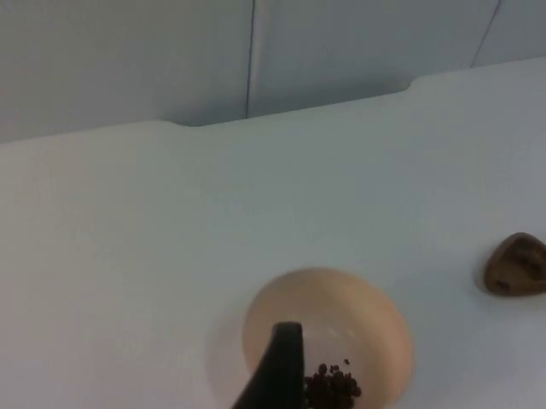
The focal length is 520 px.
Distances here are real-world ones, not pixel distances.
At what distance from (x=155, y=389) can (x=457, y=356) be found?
0.291 meters

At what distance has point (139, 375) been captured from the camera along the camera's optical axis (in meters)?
0.473

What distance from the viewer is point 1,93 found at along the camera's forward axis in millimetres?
603

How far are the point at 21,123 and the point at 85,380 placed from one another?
343mm

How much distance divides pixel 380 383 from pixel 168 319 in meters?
0.209

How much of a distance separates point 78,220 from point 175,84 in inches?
8.72

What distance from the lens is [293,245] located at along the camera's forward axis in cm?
59.3

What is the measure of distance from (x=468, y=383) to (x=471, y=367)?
0.018 meters

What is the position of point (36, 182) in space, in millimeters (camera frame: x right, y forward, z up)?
(-280, 616, 36)

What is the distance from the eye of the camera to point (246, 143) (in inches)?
27.68

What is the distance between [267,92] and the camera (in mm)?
757

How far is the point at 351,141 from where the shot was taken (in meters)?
0.728

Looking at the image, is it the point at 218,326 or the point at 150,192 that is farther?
the point at 150,192

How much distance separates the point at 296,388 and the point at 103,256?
503mm

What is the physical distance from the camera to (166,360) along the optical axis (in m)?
0.485

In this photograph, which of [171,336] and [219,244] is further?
[219,244]

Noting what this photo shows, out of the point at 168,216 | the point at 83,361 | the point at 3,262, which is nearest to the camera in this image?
the point at 83,361

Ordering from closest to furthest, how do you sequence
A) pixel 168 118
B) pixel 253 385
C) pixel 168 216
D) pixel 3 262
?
pixel 253 385 → pixel 3 262 → pixel 168 216 → pixel 168 118

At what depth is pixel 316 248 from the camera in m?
0.593

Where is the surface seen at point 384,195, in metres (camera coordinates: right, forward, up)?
(0.137, 0.663, 0.023)

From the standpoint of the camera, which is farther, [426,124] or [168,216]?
[426,124]

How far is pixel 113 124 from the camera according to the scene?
69.5 cm

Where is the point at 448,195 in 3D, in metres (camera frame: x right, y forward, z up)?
(0.221, 0.675, 0.024)
